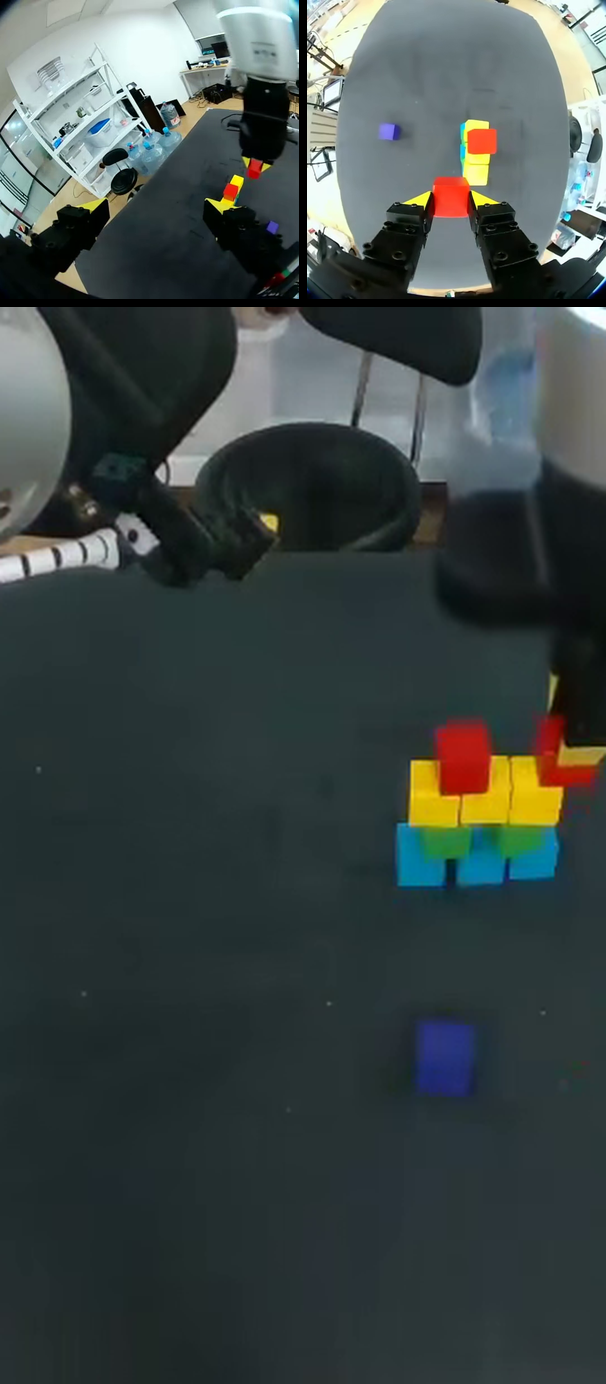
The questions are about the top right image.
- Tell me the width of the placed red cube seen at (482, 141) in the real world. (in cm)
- In reality, the placed red cube seen at (482, 141) is 3.6 cm wide.
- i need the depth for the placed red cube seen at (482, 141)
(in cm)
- Looking through the camera, the placed red cube seen at (482, 141) is about 15.1 cm away.
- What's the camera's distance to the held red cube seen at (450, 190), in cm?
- The estimated depth of the held red cube seen at (450, 190) from the camera is 10.1 cm.
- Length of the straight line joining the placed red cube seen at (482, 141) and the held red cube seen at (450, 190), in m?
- A string stretched from the placed red cube seen at (482, 141) to the held red cube seen at (450, 190) would measure 0.074 m.
